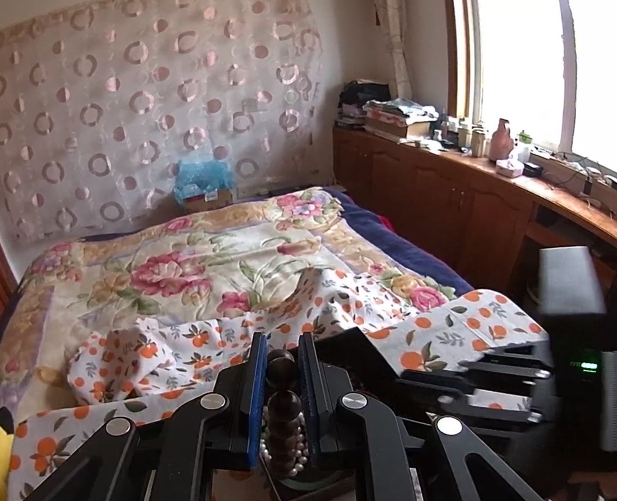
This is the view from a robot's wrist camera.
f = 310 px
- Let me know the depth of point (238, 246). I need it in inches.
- 43.5 inches, roughly.
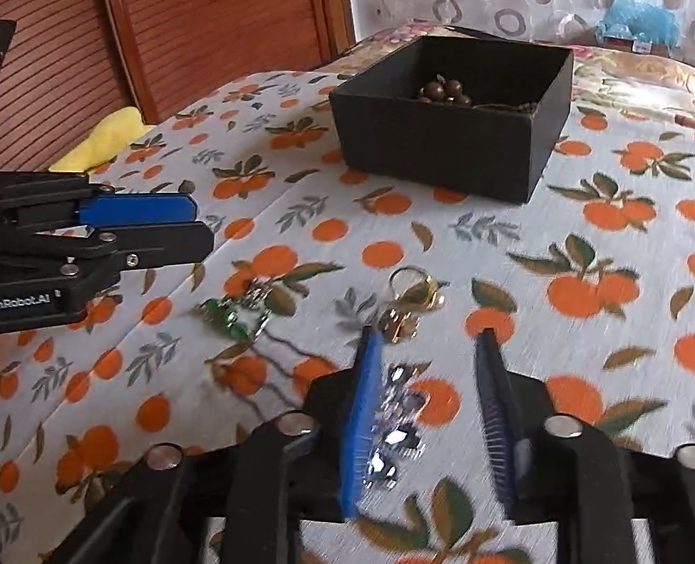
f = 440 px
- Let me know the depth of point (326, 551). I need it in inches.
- 5.2 inches, roughly.
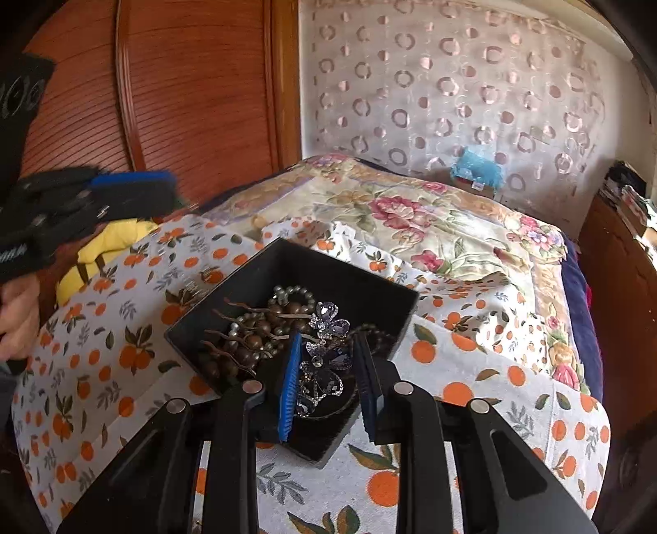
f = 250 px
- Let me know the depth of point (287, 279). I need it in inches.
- 9.1 inches, roughly.
